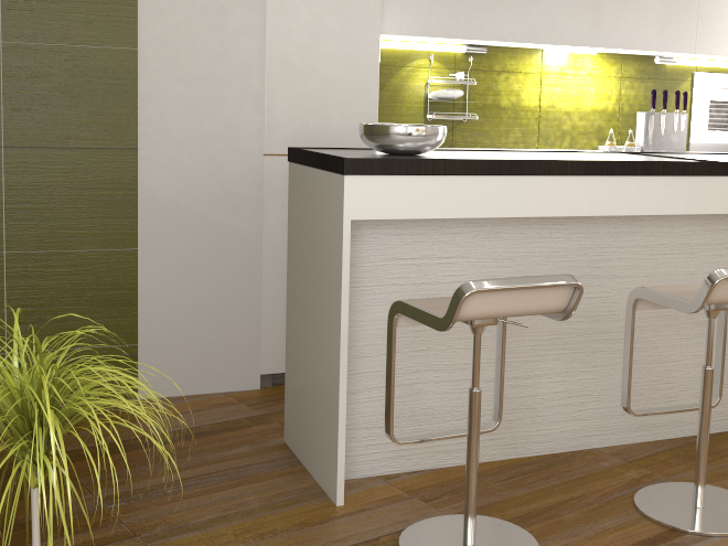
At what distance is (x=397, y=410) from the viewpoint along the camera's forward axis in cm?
349

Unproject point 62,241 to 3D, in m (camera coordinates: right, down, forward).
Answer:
(-1.24, -0.13, 4.11)

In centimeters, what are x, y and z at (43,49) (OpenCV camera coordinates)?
(-128, -90, 396)

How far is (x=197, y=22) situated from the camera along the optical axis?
13.6 ft

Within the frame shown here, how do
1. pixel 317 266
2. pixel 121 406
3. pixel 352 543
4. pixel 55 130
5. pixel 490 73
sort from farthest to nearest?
1. pixel 490 73
2. pixel 55 130
3. pixel 317 266
4. pixel 352 543
5. pixel 121 406

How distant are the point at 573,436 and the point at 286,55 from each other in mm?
2027

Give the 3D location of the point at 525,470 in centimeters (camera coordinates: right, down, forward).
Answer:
(59, 72, 357)

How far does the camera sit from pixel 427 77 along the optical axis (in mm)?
5029

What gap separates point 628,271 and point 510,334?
549mm

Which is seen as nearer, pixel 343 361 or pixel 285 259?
pixel 343 361

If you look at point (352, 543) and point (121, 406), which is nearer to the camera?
point (121, 406)

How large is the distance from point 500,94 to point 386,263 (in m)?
2.13

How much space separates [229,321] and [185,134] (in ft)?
2.79

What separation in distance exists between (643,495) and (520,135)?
2.47 metres

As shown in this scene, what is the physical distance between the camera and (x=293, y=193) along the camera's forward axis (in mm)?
3608

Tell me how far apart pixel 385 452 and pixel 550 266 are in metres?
0.91

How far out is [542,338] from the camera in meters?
3.64

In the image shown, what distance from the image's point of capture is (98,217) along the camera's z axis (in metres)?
4.14

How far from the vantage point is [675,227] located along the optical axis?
3768mm

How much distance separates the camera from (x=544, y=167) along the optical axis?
3287 millimetres

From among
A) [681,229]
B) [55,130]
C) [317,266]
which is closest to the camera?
[317,266]

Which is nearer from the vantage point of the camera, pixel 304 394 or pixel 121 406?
pixel 121 406

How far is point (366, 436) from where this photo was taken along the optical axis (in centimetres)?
347
